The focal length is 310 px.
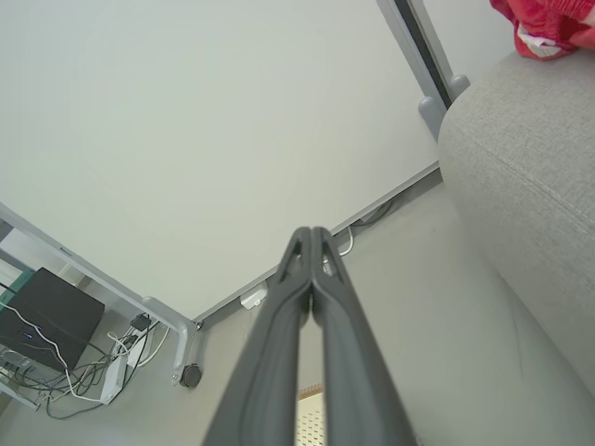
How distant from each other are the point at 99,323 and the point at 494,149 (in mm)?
2433

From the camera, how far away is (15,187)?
73.9 cm

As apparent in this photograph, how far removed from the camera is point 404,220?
0.809 metres

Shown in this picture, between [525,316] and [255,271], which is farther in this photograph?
[255,271]

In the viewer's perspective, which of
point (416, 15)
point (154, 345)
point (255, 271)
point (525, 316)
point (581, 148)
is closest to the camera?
point (581, 148)

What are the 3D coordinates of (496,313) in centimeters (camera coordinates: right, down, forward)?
(34.6, 15.8, 50.6)

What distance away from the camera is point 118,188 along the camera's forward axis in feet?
2.472

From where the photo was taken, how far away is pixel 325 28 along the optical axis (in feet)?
1.921

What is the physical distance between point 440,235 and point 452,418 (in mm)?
380

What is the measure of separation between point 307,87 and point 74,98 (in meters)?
0.485

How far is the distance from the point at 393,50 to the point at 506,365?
61.7 cm

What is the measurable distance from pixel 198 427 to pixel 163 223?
1.768ft

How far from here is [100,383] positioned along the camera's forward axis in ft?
4.433

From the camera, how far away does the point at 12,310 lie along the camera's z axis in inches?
61.31

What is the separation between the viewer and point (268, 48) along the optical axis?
0.600 metres

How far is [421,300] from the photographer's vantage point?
61.9 centimetres

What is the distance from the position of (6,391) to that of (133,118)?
6.024 feet

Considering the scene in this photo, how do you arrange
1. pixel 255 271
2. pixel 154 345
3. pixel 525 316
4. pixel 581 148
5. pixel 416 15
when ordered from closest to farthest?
pixel 581 148, pixel 525 316, pixel 416 15, pixel 255 271, pixel 154 345

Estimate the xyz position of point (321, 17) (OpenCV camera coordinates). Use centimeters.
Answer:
(4.7, -39.8, 57.5)

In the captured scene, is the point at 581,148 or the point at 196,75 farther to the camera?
the point at 196,75

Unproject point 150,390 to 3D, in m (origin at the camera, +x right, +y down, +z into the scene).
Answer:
(-0.511, 0.582, 1.065)

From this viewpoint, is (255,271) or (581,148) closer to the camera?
(581,148)

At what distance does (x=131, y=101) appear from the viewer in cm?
64.6
